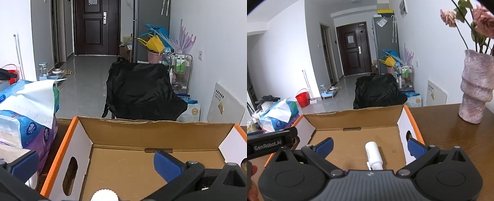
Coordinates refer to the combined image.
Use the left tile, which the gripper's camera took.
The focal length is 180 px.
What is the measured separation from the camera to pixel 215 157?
0.337 m

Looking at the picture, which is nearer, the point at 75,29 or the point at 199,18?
the point at 199,18

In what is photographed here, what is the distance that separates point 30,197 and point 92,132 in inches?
10.92

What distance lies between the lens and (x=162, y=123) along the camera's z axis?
1.067 feet

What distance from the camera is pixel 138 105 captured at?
1357 millimetres

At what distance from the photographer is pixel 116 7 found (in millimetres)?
4049

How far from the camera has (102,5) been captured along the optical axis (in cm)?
400.8

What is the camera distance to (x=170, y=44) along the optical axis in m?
2.076

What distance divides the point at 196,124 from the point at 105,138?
17.7 centimetres

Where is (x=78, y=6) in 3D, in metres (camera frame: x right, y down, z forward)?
(-1.051, -2.350, 3.976)

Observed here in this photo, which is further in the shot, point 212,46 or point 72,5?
point 72,5

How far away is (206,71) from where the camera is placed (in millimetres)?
1504

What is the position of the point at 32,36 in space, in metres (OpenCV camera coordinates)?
(-1.249, -0.927, 2.217)

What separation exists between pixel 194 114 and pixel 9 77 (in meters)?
1.535

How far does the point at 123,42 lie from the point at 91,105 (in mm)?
2713

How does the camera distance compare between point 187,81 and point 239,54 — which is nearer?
point 239,54

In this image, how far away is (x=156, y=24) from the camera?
2.638 m

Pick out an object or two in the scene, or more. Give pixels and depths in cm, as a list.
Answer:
- open cardboard box (146, 126): 32.8 cm
- white cap (104, 196): 22.7 cm
